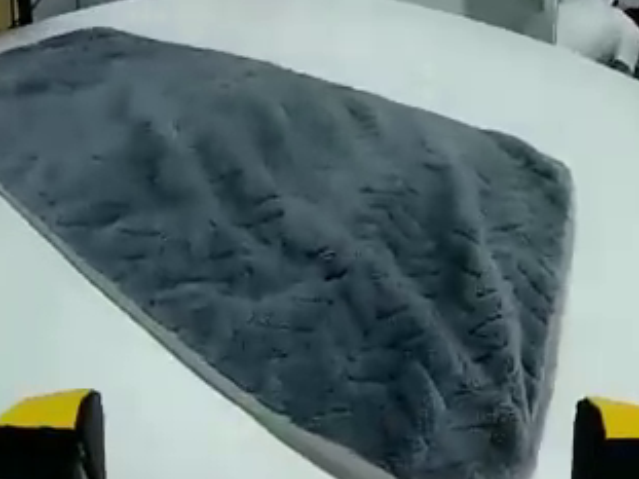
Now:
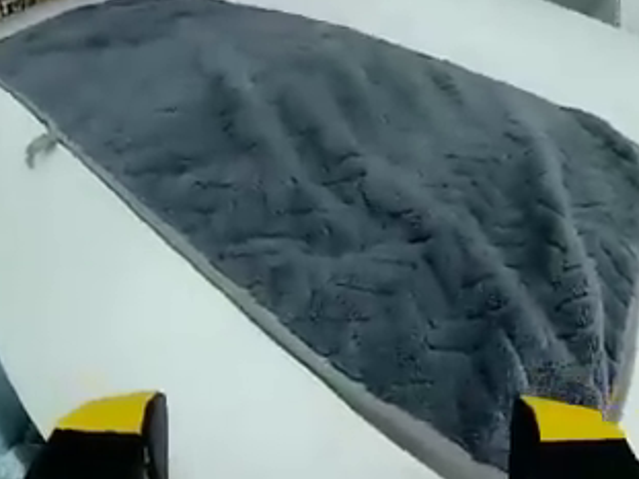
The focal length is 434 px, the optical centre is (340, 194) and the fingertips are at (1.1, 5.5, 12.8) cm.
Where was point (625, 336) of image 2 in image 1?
[545, 352]
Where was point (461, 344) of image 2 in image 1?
[376, 374]
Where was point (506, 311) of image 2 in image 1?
[421, 340]
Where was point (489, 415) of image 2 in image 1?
[408, 439]
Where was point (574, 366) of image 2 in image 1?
[490, 387]
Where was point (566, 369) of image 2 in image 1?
[481, 390]
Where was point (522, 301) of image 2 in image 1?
[437, 329]
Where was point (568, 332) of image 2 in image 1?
[483, 354]
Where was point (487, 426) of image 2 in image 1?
[408, 449]
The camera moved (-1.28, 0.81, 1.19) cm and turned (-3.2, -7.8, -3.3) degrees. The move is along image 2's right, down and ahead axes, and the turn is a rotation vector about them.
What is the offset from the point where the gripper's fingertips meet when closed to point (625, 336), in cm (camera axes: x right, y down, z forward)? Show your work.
In image 1: (545, 352)
Lens distortion: too large to triangulate
Estimated depth ≈ 16.9 cm
Right of the camera ≈ 13.8 cm
Down from the camera ≈ 6.9 cm
Offset = (right, down, depth) − fingertips = (13.8, 6.9, 16.9) − (1.1, 5.5, 12.8) = (12.7, 1.4, 4.1) cm
Between the fingers? no
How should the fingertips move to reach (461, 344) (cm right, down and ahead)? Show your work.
In image 1: (376, 374)
Lens distortion: too large to triangulate
Estimated depth ≈ 15.8 cm
Right of the camera ≈ 4.7 cm
Down from the camera ≈ 5.9 cm
Offset = (right, down, depth) − fingertips = (4.7, 5.9, 15.8) − (1.1, 5.5, 12.8) = (3.6, 0.4, 3.0) cm
Between the fingers? no
